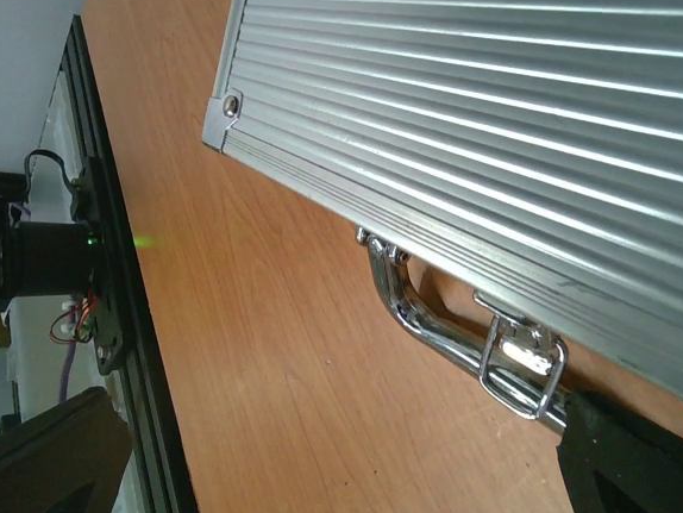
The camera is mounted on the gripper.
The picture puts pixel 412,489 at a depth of 6.5 inches.
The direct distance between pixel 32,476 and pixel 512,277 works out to 3.1 inches.
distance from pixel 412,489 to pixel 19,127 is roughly 27.3 inches
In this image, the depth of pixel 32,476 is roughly 2.6 inches.
